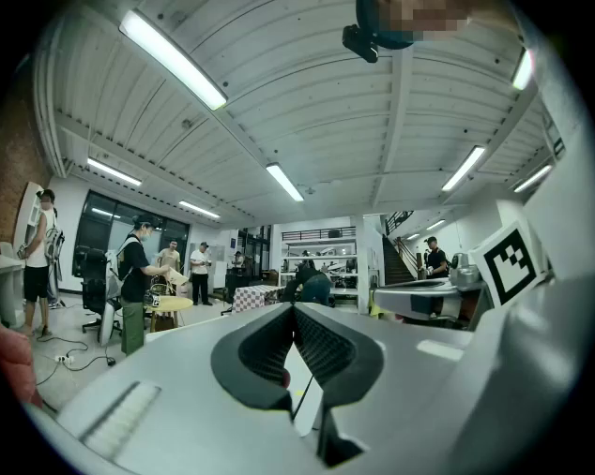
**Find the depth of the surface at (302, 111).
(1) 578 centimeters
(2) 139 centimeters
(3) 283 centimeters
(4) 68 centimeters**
(2)

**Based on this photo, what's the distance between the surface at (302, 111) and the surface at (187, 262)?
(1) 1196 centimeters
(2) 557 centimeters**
(2)

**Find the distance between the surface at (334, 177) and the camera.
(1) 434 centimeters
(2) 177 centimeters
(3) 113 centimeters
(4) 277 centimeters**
(4)

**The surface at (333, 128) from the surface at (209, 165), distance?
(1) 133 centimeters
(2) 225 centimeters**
(2)

